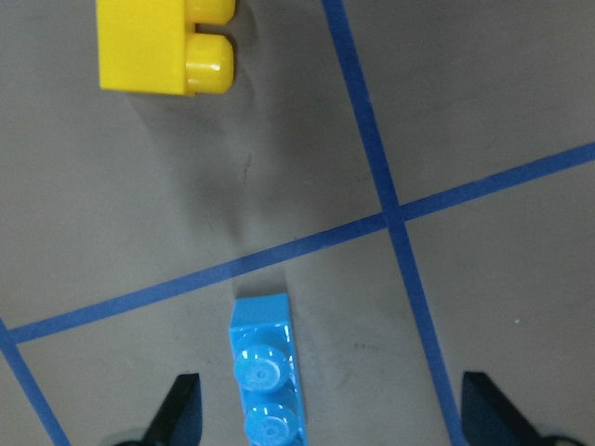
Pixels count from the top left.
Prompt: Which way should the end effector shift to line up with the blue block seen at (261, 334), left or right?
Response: It's left for the blue block seen at (261, 334).

